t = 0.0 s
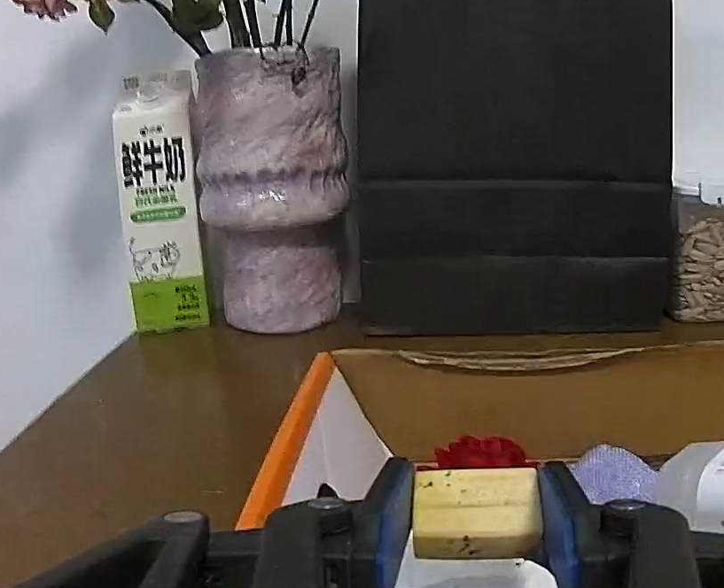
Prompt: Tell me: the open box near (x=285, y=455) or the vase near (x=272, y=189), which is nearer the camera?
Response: The open box

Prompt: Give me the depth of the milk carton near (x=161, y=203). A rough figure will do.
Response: 580 millimetres

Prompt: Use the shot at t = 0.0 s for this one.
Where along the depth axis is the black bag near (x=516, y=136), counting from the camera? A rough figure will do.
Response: 509 millimetres

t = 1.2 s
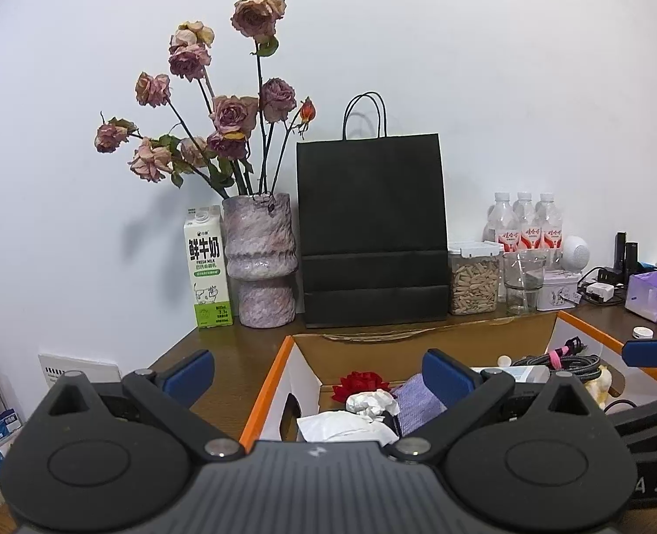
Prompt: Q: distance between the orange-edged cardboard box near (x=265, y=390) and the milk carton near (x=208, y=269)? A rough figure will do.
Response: 418 millimetres

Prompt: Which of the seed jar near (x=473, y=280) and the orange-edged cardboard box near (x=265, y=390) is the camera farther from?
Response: The seed jar

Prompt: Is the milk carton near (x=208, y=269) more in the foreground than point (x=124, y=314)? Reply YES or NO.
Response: YES

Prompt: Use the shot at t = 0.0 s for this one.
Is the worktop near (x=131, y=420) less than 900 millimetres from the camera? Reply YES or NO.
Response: YES

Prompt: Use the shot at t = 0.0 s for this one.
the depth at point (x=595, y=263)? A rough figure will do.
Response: 519 millimetres

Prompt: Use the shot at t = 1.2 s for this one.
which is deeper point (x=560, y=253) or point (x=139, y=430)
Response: Point (x=560, y=253)

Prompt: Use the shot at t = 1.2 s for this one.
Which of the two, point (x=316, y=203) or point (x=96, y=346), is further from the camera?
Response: Point (x=96, y=346)

